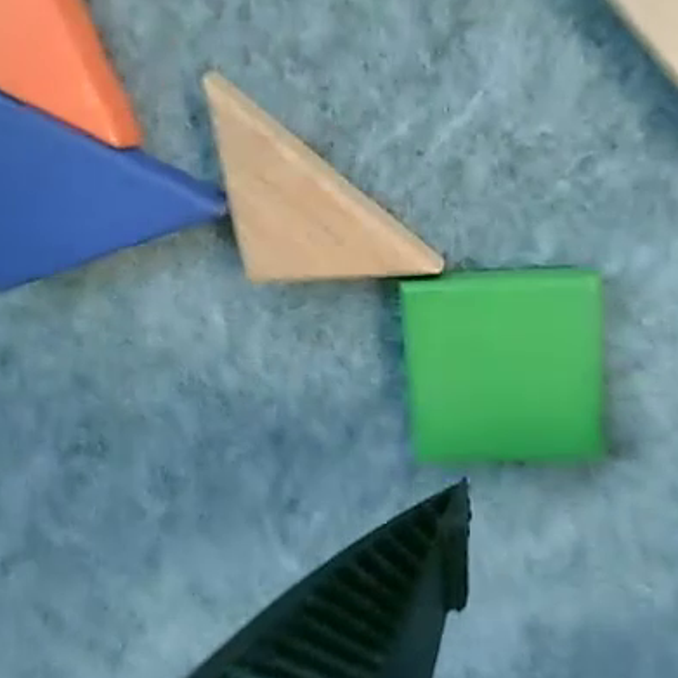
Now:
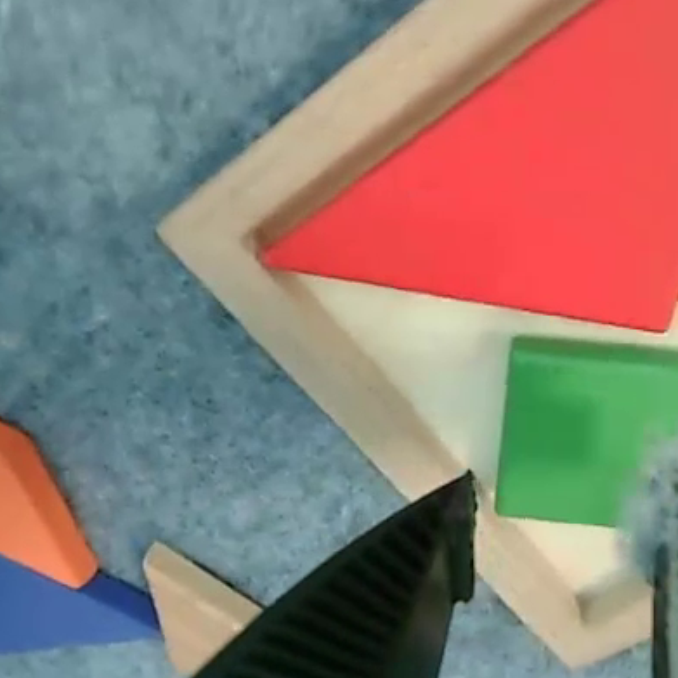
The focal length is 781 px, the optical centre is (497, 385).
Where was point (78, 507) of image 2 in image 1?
[115, 53]
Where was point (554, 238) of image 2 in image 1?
out of view
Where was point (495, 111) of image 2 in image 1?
out of view
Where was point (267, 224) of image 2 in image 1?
out of view
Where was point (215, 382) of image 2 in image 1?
out of view
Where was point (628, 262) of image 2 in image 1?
out of view
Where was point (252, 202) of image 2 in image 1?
out of view
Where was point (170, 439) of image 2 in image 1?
out of view
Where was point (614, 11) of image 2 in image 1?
out of view
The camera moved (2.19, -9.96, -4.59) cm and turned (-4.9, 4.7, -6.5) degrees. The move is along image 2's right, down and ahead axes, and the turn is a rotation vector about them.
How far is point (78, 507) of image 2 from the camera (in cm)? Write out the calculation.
Match in image 1: (115, 53)
Lens distortion: small
Corrected for the turn = (115, 53) rotated by (4.9, -4.7, 6.5) degrees = (61, -96)
Parallax in y = -96 - 507 = -603 px
Pixels from centre = -96 - 385 = -481 px
Depth = (focal length * move down - pixels from centre * move ahead) / parallax = (781 * (-9.96) - (-481) * (-4.59)) / (-603) = (-7778.76 - 2207.79) / (-603) = -9986.55 / (-603) = 16.6 cm
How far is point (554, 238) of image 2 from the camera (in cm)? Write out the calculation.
Match in image 1: out of view, so can't triangulate
Depth ≈ 12.5 cm
